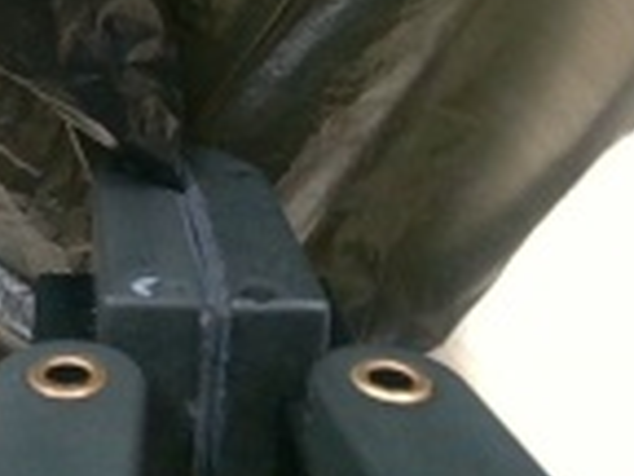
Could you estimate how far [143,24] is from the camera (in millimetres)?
85

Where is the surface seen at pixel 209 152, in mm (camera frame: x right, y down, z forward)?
(-12, -10, 107)

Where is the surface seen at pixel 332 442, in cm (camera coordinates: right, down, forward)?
(0.1, 1.4, 7.0)

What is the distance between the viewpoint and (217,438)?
8.2 centimetres

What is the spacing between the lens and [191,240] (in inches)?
3.39

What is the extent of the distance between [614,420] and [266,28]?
158 millimetres

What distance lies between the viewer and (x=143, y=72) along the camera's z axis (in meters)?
0.088

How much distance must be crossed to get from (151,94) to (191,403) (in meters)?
0.030

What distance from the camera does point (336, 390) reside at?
0.072m

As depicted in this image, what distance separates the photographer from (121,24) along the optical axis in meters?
0.084

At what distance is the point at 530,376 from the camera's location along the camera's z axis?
0.761 feet

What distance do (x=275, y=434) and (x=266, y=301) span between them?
1.2 cm

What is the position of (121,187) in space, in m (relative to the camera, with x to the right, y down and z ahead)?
(-0.019, -0.005, 0.093)

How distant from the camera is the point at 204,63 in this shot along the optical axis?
0.316 ft

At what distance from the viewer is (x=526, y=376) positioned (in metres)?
0.232
